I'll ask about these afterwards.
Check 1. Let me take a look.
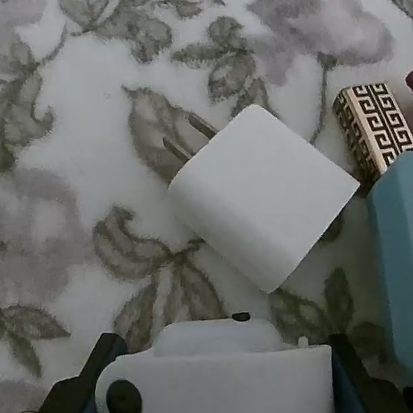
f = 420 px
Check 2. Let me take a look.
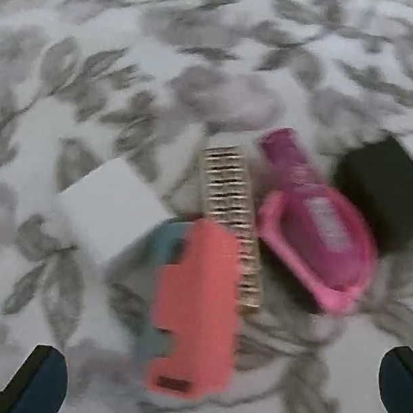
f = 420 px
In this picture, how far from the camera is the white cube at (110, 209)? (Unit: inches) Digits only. 6.9
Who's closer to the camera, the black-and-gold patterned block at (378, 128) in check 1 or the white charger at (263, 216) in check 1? white charger
